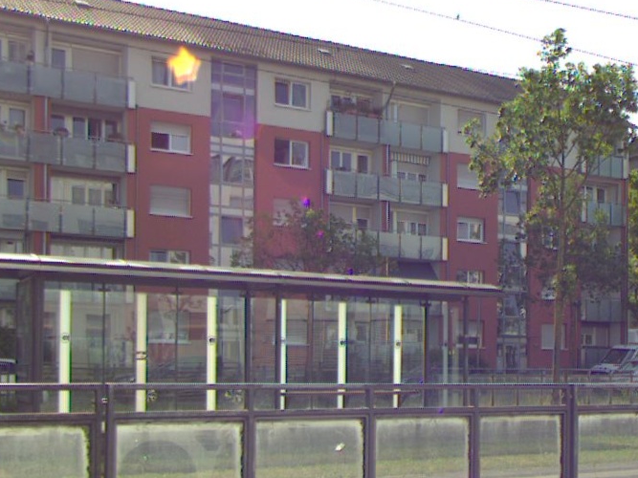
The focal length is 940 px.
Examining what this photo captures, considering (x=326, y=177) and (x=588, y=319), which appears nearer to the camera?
(x=326, y=177)

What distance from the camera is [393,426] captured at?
51.3ft

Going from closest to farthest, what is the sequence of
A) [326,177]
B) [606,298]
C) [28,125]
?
[28,125] < [326,177] < [606,298]

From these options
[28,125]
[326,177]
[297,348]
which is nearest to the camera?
[28,125]

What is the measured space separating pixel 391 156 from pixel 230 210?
9.55 meters

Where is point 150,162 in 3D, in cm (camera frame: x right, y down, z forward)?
(-707, -305, 4129)

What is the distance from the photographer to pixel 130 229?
133 ft

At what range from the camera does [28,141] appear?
39.0m

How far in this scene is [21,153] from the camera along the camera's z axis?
3928 cm

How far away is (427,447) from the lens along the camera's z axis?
13536mm

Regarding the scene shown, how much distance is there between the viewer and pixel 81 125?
136ft

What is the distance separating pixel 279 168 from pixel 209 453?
3181 centimetres

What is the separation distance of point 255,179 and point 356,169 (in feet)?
16.8

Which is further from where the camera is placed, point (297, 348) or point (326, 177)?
point (326, 177)

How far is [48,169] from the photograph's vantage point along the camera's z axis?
4049cm

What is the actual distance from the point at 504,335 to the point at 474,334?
186 centimetres

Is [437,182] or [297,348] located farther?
[437,182]

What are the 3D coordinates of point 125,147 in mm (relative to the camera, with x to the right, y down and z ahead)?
(-7981, -3567, 40699)

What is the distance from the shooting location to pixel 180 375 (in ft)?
14.9

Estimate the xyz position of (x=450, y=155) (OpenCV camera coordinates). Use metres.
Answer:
(6.73, -4.09, 48.45)

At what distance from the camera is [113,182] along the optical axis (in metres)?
41.6

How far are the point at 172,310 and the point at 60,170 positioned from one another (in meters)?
7.14

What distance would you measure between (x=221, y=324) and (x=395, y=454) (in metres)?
30.4
